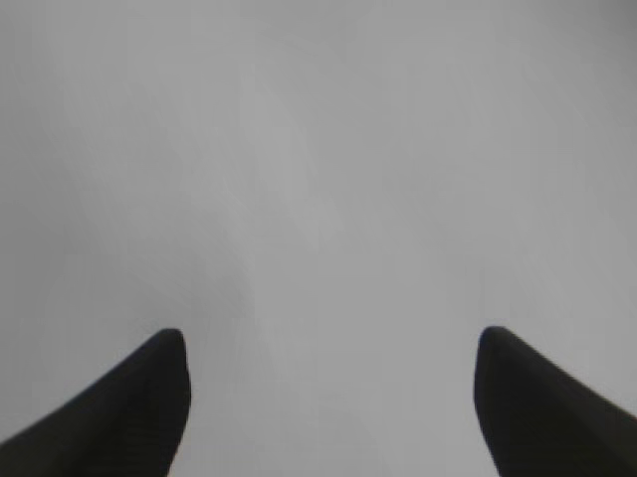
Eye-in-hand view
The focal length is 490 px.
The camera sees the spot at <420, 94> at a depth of 28 cm.
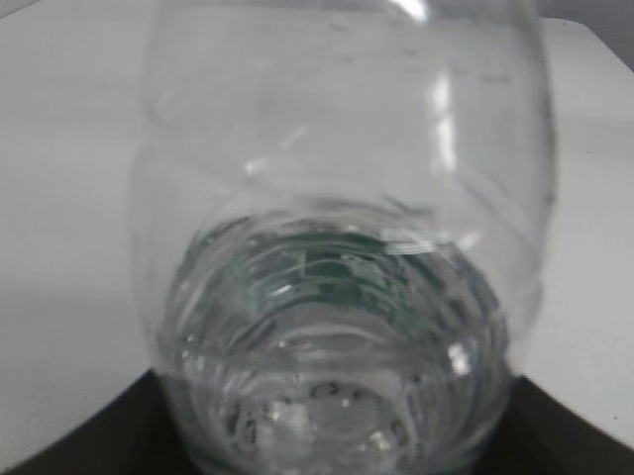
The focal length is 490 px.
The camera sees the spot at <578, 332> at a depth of 20 cm.
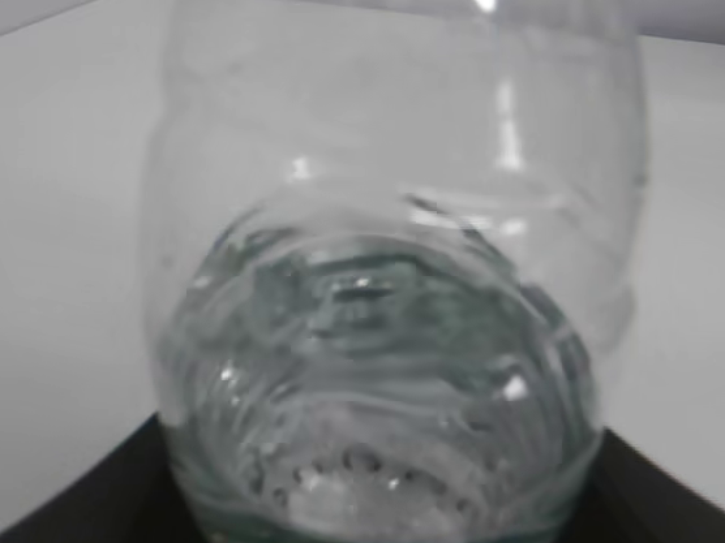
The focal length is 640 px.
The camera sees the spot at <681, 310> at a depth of 25 cm.
